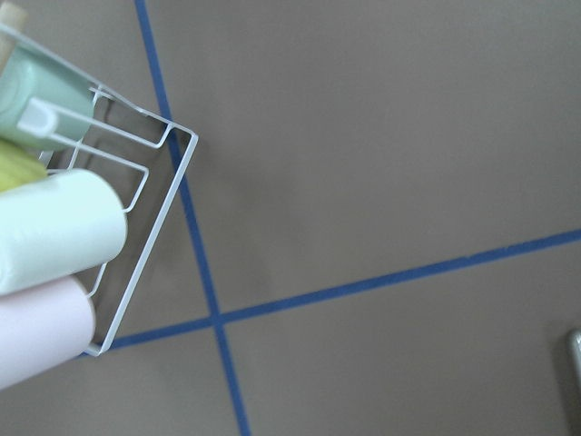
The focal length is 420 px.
the spot at (x=575, y=394) distance from lens (centimetres): 35.6
measured distance the spot at (x=213, y=190) to the spot at (x=320, y=385) (centimetres): 20.3
shallower of the spot at (x=68, y=83) and the spot at (x=320, y=385): spot at (x=68, y=83)
true distance the spot at (x=68, y=83) to the spot at (x=566, y=257) (centimetres): 41.6
the spot at (x=566, y=257) camera distance (centimetres): 36.3
